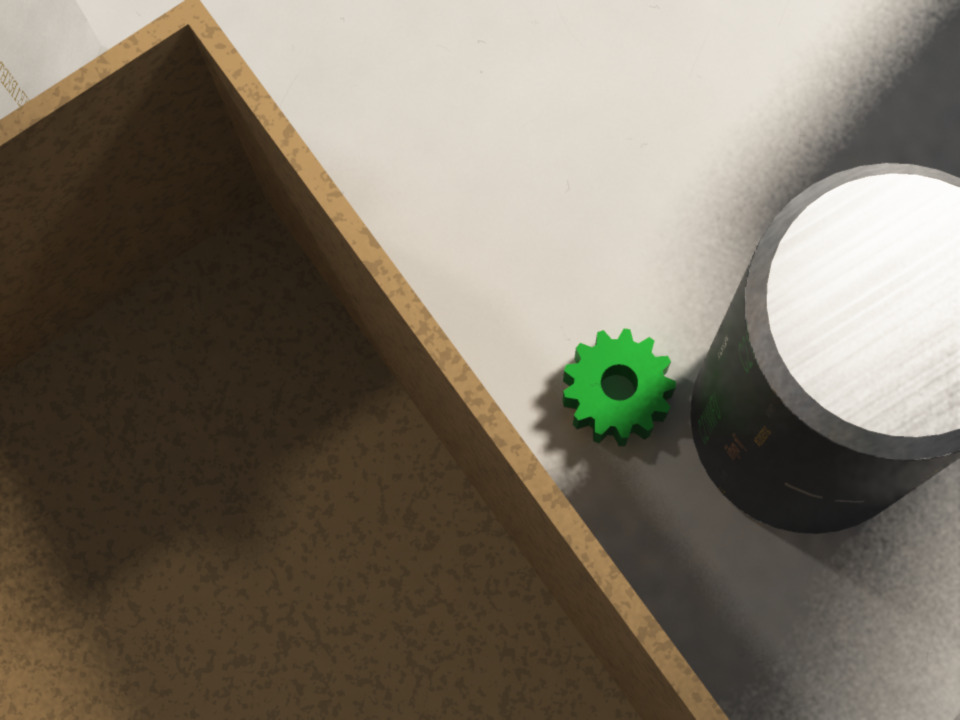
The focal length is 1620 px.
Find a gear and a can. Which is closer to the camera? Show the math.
Gear: pixel (628, 366), depth ≈ 45.4 cm
Can: pixel (839, 353), depth ≈ 34.2 cm
Compare the depths: 34.2 < 45.4
Closer: can
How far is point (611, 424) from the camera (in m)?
0.450
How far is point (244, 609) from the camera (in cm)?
45.0
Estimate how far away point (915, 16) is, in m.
0.492
